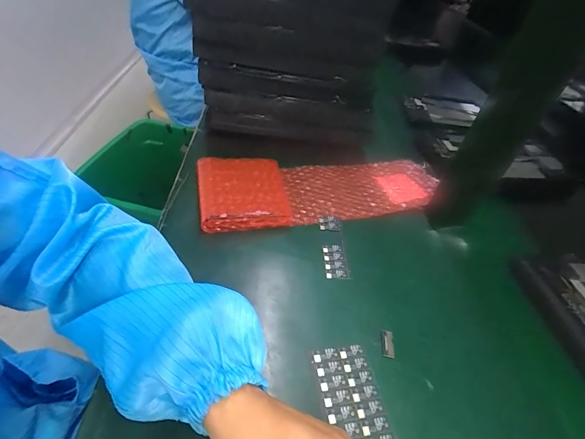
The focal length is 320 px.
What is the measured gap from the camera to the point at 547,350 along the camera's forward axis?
1.070 ft

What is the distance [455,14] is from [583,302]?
8.603ft

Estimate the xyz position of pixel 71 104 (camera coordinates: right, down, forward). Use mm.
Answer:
(-1335, -693, 1938)

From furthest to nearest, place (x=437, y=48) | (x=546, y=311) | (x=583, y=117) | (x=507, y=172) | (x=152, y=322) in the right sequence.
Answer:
1. (x=437, y=48)
2. (x=583, y=117)
3. (x=507, y=172)
4. (x=546, y=311)
5. (x=152, y=322)

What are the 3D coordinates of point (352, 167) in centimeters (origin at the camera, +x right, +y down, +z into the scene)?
(9.5, -8.3, 50.8)

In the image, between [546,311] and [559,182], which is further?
[559,182]

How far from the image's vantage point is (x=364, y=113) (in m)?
0.46

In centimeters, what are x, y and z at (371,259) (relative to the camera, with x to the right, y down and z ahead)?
(9.3, 4.7, 37.7)

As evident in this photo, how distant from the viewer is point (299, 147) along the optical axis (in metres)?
0.49

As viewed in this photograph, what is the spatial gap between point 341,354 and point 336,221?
17.3 centimetres

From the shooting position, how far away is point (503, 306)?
35.0 centimetres

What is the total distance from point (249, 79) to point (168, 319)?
0.34m

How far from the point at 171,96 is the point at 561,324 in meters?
1.13

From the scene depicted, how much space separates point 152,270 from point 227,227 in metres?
0.14

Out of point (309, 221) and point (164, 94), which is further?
point (164, 94)

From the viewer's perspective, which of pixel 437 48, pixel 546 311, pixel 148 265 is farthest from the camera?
pixel 437 48

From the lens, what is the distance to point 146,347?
0.666 feet

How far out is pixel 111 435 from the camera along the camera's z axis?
0.764ft

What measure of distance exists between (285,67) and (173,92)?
75.9 centimetres

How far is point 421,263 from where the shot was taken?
14.80 inches

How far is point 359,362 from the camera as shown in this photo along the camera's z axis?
292mm

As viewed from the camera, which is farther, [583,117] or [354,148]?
[583,117]

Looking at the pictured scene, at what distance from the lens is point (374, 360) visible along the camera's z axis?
0.29m
